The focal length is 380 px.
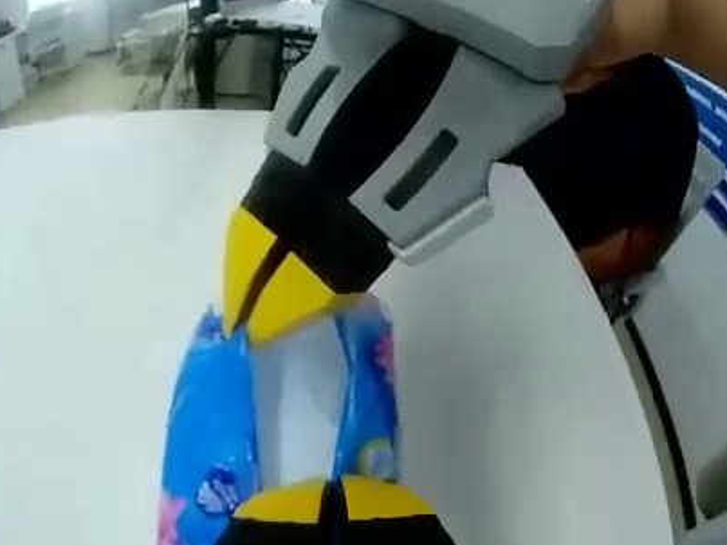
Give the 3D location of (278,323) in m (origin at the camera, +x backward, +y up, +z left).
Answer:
(-0.119, -0.016, 0.027)

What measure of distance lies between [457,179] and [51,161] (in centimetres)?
44.0

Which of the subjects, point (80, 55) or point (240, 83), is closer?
point (240, 83)

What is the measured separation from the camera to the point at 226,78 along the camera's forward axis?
6.491ft

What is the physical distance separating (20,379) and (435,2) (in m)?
0.263

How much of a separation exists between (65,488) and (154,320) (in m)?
0.113

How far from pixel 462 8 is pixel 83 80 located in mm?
4018

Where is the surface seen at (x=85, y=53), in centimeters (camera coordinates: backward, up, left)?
(-291.5, 260.5, 302.7)

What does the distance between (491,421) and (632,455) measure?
0.122 m

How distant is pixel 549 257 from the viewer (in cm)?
32.9

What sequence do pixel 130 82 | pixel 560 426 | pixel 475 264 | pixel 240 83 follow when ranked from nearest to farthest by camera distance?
pixel 560 426 < pixel 475 264 < pixel 240 83 < pixel 130 82

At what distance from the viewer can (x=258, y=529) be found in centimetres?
6.9

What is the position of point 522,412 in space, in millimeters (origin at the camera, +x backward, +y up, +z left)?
(-207, -82, -98)

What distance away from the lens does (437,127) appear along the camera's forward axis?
97 millimetres

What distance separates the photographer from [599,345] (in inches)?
10.30

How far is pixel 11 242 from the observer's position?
0.715 ft

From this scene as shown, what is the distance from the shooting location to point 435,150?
3.91 inches

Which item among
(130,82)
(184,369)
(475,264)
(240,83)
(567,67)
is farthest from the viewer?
(130,82)

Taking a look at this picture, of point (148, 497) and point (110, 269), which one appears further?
point (110, 269)

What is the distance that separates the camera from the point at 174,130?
374 millimetres

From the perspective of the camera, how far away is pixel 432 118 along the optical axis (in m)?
0.097

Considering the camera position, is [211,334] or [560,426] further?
[560,426]

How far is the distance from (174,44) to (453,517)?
2.243 metres
